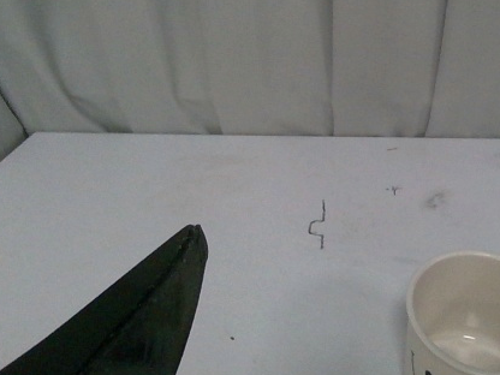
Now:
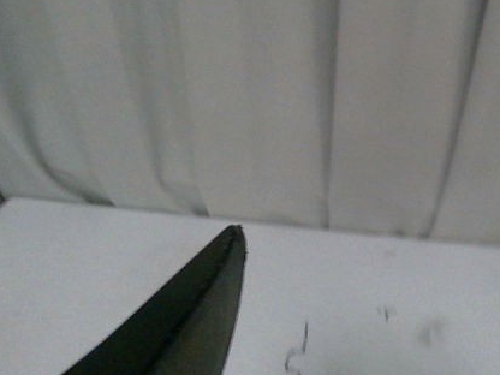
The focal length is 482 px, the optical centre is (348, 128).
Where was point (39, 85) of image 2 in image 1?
[62, 4]
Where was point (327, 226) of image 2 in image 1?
[332, 133]
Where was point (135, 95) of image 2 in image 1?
[151, 8]
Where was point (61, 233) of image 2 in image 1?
[87, 156]
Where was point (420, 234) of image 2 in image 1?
[417, 133]
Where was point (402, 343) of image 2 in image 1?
[410, 209]
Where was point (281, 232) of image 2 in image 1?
[291, 140]
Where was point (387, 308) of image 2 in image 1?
[394, 187]
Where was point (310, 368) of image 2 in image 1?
[331, 231]
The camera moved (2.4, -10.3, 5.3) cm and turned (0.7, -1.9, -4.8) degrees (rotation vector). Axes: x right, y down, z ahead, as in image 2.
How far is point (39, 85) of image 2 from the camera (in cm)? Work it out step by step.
Match in image 1: (62, 4)
Lens distortion: small
With the camera's turn undone = (62, 4) rotated by (-0.7, 1.9, 4.8) degrees = (95, -10)
Parallax in y = -10 − 85 = -95 px
Pixels from centre = -10 − 128 = -138 px
Depth = (focal length × move down − pixels from centre × move ahead) / parallax = (482 × (-10.3) − (-138) × 5.3) / (-95) = (-4964.6 − (-731.4)) / (-95) = -4233.2 / (-95) = 44.6 cm
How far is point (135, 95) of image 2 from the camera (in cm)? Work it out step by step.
Match in image 1: (151, 8)
Lens distortion: small
With the camera's turn undone = (151, 8) rotated by (-0.7, 1.9, 4.8) degrees = (180, 1)
Parallax in y = 1 − 95 = -94 px
Pixels from centre = 1 − 128 = -127 px
Depth = (focal length × move down − pixels from centre × move ahead) / parallax = (482 × (-10.3) − (-127) × 5.3) / (-94) = (-4964.6 − (-673.1)) / (-94) = -4291.5 / (-94) = 45.7 cm
